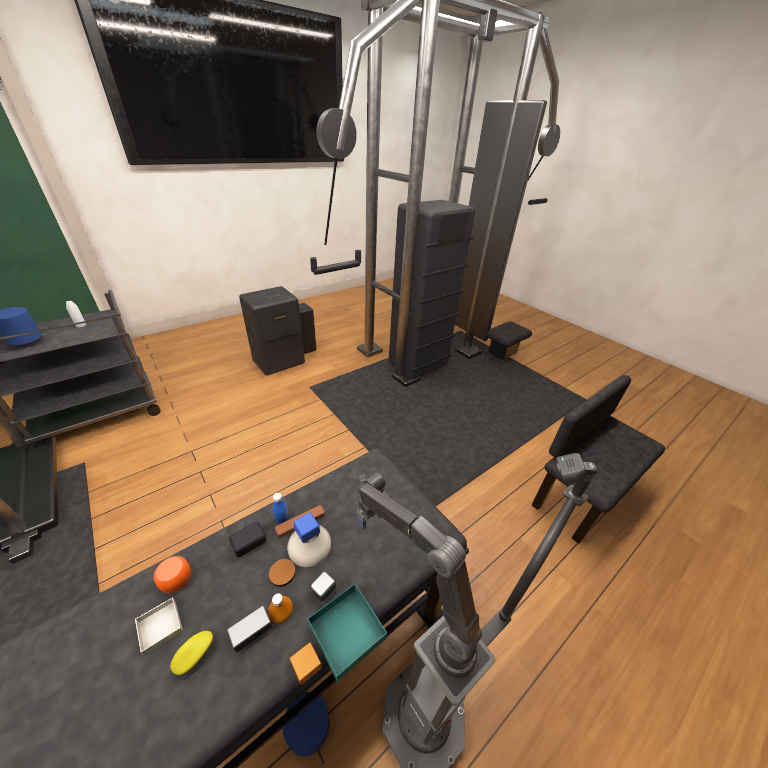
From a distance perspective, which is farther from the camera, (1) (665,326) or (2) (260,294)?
(1) (665,326)

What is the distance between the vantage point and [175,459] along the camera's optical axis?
2.84 m

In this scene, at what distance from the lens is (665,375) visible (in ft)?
13.62

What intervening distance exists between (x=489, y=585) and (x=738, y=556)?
5.808 feet

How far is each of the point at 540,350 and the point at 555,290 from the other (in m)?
1.31

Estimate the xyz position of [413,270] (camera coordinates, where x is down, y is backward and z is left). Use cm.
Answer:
(-101.5, -314.4, -26.4)

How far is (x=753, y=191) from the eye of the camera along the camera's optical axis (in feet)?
11.00

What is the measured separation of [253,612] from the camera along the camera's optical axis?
1.24 meters

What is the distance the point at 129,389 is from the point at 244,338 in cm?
162.5

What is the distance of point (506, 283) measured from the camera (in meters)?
5.83

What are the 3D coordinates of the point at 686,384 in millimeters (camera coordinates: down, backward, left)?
(6, -4020, -3460)

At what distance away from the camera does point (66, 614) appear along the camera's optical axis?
125.5cm

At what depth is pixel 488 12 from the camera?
2395 millimetres

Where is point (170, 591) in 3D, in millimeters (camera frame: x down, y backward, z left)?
(770, -1305, 793)

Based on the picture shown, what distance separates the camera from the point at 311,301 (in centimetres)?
539.2

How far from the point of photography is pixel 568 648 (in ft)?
6.29

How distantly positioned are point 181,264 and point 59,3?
7.112 feet

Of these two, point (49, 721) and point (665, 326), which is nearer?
point (49, 721)

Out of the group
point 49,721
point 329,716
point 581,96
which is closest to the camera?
point 49,721

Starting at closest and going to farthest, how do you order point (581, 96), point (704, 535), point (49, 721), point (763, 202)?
point (49, 721) < point (704, 535) < point (763, 202) < point (581, 96)

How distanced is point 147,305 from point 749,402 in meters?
6.93

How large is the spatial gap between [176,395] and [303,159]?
127.90 inches
